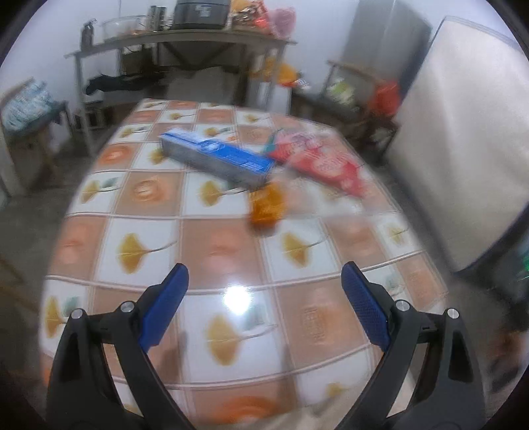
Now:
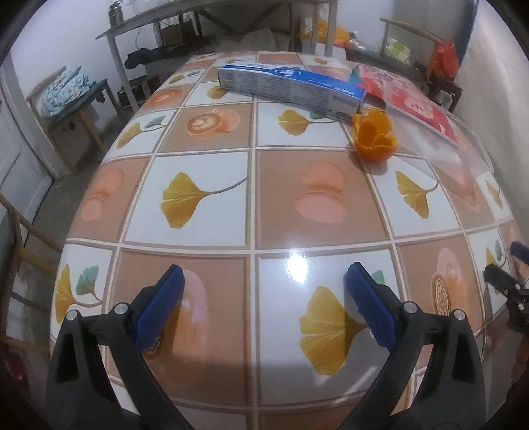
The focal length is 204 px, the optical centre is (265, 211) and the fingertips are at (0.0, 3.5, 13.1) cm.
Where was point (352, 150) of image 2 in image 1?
[250, 218]
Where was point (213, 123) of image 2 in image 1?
[152, 192]
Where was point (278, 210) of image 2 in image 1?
[193, 264]
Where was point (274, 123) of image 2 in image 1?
[196, 195]
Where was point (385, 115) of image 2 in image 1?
[281, 187]
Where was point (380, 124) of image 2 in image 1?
[273, 197]
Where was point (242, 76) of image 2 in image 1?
[177, 147]
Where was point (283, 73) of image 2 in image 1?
[208, 147]
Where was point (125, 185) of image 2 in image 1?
[90, 238]
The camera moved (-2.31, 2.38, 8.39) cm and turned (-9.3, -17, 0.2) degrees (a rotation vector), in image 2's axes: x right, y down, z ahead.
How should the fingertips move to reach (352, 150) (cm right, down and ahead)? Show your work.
In image 1: (250, 218)
Lens distortion: too large to triangulate
Depth by eye ~ 17.8 cm
Right of the camera ~ 8.4 cm
Down from the camera ~ -5.8 cm
Offset = (right, down, depth) - fingertips = (8.4, -5.8, 17.8) - (0.0, 3.5, 13.1) = (8.4, -9.3, 4.7) cm
Would closing now pinch that exact spot? no
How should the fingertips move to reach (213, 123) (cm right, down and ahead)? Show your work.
In image 1: (152, 192)
Lens distortion: too large to triangulate
Depth by eye ~ 20.5 cm
Right of the camera ~ -5.7 cm
Down from the camera ~ -9.6 cm
Offset = (right, down, depth) - fingertips = (-5.7, -9.6, 20.5) - (0.0, 3.5, 13.1) = (-5.7, -13.1, 7.4) cm
Would closing now pinch that exact spot? no
